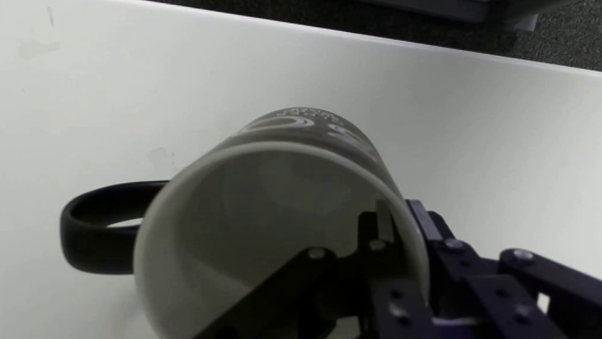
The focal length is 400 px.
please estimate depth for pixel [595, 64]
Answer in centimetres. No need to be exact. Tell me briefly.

Around 107 centimetres.

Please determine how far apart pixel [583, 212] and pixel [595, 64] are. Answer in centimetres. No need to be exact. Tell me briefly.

approx 106 centimetres

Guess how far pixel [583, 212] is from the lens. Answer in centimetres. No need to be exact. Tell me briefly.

Somewhere near 26 centimetres.

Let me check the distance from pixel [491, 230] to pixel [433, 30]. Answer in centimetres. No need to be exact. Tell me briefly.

Estimated: 94 centimetres.

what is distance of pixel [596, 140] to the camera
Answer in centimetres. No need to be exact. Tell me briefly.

Depth: 25 centimetres.

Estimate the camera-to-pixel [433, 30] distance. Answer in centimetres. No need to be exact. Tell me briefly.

It's roughly 108 centimetres from the lens.

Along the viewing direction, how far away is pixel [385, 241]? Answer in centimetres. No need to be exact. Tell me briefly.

Looks like 13 centimetres.

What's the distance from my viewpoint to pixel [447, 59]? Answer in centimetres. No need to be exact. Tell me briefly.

That's 25 centimetres.

